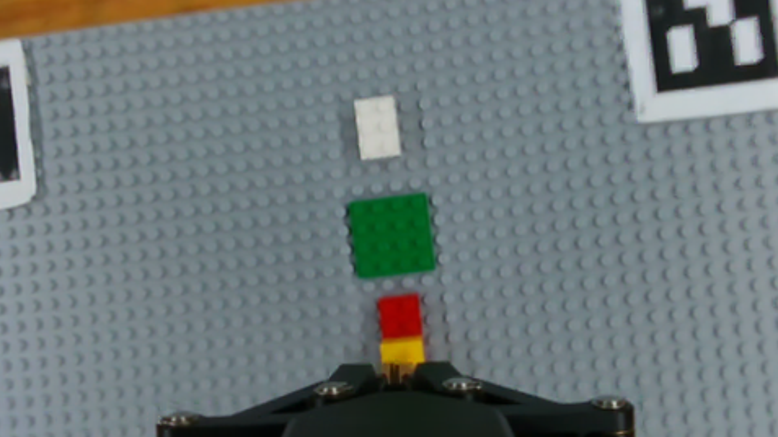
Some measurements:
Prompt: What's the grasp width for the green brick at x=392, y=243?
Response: 3.2 centimeters

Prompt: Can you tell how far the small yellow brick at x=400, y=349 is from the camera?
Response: 28.2 centimeters

